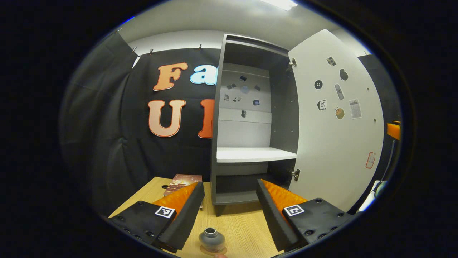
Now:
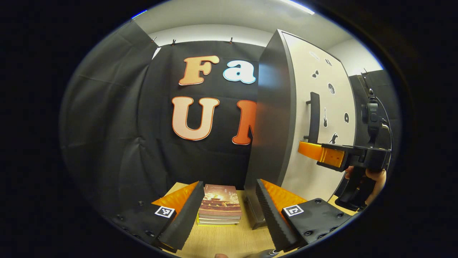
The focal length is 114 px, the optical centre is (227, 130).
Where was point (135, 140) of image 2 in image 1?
[119, 140]
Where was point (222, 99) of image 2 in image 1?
[188, 100]
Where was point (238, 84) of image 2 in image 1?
[202, 86]
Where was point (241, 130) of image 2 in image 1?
[205, 125]
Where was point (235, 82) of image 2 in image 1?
[200, 84]
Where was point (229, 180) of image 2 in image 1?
[197, 170]
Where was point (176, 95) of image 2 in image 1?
[151, 99]
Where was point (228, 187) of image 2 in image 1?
[195, 176]
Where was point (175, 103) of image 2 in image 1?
[151, 106]
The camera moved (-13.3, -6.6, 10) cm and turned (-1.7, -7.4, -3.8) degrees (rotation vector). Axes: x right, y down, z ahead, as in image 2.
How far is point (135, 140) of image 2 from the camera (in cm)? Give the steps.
Match in image 1: (119, 140)
Lens distortion: too large to triangulate
Depth by eye ≈ 62.0 cm
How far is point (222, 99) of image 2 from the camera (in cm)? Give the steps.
Match in image 1: (188, 100)
Lens distortion: too large to triangulate
Depth by eye ≈ 68.3 cm
